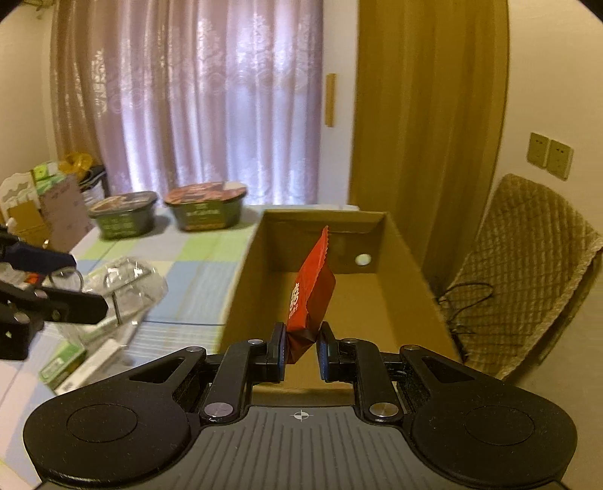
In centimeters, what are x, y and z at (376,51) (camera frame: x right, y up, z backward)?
(19.9, 55.3, -57.0)

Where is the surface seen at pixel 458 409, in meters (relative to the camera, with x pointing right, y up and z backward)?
(0.036, -0.034, -0.051)

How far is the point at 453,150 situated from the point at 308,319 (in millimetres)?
849

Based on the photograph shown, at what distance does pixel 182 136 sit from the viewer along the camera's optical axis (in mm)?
1431

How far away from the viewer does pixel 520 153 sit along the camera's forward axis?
2.000 feet

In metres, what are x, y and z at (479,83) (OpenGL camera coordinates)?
(0.540, 0.537, -0.594)

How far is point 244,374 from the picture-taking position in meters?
0.073

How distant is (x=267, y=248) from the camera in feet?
1.646

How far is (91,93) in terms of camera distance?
1.182 metres

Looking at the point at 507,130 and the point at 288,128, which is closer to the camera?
the point at 507,130

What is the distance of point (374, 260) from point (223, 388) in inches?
19.25

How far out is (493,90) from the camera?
23.61 inches

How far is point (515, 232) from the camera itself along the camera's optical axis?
0.614 meters

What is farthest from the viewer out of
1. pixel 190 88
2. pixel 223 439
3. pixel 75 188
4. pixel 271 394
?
pixel 190 88

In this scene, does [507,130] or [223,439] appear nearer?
[223,439]

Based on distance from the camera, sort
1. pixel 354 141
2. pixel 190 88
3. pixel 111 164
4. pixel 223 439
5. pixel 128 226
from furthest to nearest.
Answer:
pixel 111 164 > pixel 190 88 > pixel 354 141 > pixel 128 226 > pixel 223 439

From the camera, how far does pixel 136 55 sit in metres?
1.077

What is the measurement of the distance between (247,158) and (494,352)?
1.545m

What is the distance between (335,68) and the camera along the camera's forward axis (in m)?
0.891

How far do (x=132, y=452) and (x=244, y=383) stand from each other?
3.7cm

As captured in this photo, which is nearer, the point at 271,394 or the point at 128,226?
the point at 271,394

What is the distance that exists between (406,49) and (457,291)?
2.525 feet

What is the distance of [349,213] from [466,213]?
62.8 cm
